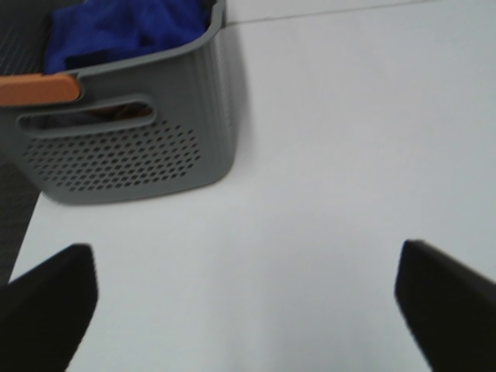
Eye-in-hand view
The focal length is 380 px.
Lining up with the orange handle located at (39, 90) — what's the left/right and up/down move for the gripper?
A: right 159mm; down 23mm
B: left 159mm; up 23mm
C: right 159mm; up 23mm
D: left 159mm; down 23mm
B: left 159mm; up 23mm
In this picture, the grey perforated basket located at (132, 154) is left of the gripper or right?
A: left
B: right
A: left
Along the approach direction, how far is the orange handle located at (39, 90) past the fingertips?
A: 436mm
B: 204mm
B: 204mm
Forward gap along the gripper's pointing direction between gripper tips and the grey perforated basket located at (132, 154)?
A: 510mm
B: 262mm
B: 262mm
